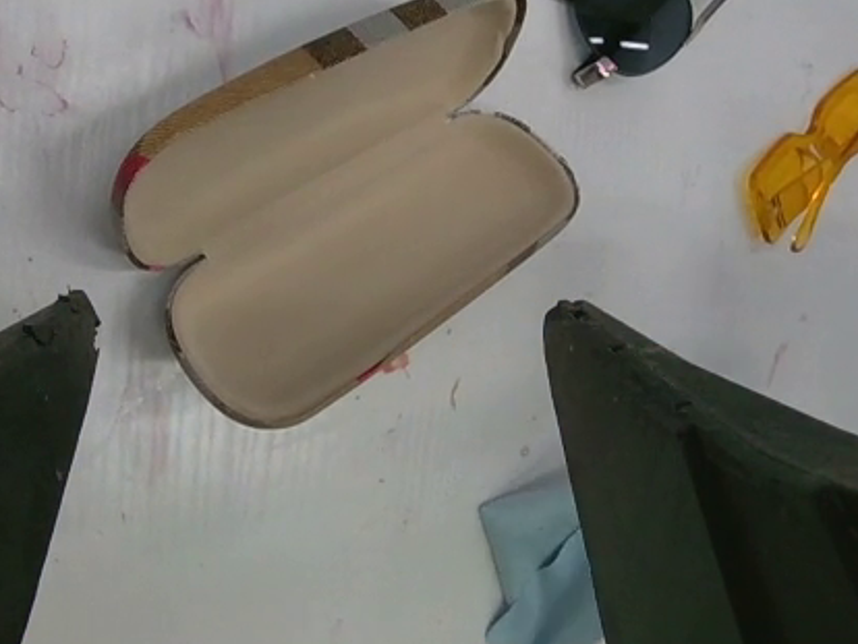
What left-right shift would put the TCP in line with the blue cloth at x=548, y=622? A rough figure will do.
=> Roughly 9cm to the right for the blue cloth.
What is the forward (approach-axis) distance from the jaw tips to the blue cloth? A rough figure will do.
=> 1cm more.
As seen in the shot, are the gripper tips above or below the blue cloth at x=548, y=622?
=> In the shot, the gripper tips are above the blue cloth at x=548, y=622.
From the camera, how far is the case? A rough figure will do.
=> The case sits about 29cm away.
